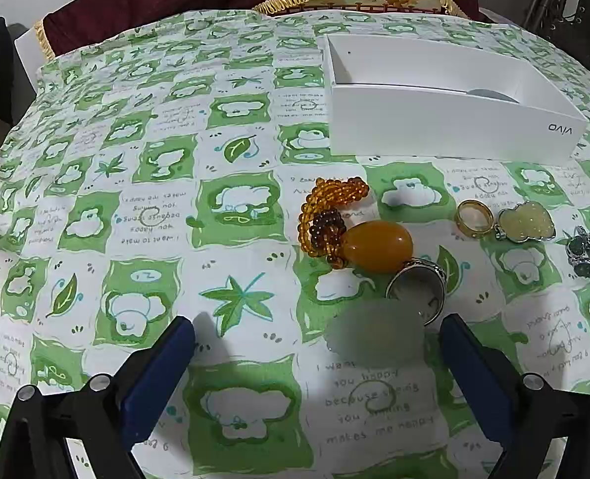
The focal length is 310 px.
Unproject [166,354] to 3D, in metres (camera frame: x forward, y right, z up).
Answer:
(0.088, -0.042, -0.037)

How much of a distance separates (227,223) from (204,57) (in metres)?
0.249

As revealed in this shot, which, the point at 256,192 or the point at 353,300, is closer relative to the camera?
the point at 353,300

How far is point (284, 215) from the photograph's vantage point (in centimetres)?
14.6

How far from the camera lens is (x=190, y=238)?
142 mm

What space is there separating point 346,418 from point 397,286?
2.29 inches

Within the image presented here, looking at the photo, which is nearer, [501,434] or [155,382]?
[501,434]

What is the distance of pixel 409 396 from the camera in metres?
0.095

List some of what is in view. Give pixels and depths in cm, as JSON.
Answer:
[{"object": "pale pendant", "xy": [374, 335], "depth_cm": 11.1}, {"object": "green-checked counter", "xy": [243, 174], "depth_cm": 16.3}, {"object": "white box", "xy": [456, 115], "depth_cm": 14.1}]

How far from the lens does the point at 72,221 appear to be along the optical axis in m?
0.155

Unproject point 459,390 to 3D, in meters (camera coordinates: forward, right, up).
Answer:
(0.093, 0.061, -0.058)

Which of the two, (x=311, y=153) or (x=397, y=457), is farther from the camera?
(x=311, y=153)

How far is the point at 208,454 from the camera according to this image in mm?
86

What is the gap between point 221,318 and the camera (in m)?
0.118

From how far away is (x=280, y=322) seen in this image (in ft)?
0.383

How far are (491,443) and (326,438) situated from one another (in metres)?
0.063

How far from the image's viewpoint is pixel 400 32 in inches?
11.78
